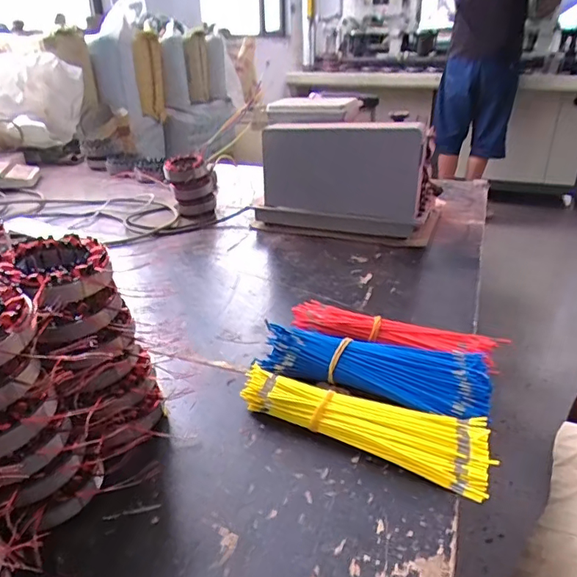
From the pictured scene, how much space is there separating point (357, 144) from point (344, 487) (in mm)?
644

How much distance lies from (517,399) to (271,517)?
1.11 metres

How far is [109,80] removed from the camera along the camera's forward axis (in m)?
1.90

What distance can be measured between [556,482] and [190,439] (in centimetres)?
37.7

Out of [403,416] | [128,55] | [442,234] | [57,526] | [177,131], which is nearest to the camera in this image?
[57,526]

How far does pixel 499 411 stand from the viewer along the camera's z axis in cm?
126.3

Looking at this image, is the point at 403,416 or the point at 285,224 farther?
the point at 285,224

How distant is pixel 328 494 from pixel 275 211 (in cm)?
63.9

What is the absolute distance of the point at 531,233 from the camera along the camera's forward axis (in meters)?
2.29

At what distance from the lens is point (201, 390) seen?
543 mm

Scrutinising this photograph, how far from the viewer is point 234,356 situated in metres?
0.59

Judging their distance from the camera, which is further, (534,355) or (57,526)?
(534,355)

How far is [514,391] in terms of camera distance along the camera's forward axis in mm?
1329

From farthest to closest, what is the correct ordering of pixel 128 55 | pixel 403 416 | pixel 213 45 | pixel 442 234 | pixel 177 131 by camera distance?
pixel 213 45 → pixel 177 131 → pixel 128 55 → pixel 442 234 → pixel 403 416

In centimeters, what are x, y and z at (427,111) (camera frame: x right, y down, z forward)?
(72.6, -92.5, 258.3)

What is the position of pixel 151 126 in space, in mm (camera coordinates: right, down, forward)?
(-583, -689, 2108)

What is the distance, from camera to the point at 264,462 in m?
0.45

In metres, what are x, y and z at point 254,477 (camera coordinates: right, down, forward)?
(-0.030, 0.167, 0.438)

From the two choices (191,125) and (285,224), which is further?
(191,125)

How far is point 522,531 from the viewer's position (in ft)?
3.36

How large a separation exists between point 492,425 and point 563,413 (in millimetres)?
233

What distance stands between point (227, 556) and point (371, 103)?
208.0 cm

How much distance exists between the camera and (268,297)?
73.1cm
